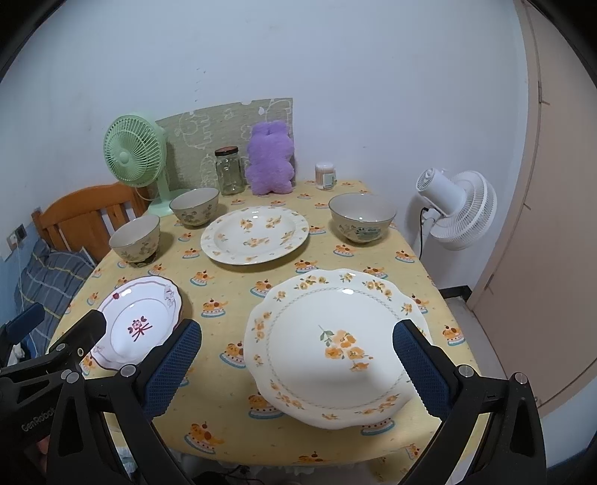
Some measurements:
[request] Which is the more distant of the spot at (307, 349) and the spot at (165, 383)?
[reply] the spot at (307, 349)
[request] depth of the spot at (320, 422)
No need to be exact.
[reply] 16 cm
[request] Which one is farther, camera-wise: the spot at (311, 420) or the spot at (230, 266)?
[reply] the spot at (230, 266)
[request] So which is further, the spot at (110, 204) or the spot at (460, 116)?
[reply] the spot at (110, 204)
